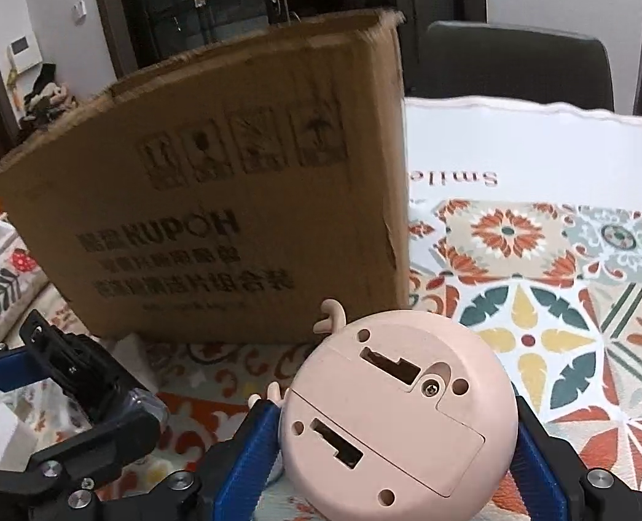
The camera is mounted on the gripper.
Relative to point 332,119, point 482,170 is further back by 202 millimetres.
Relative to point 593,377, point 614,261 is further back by 55 millimetres.
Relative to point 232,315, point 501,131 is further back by 190 millimetres.
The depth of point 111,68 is 1416 millimetres.
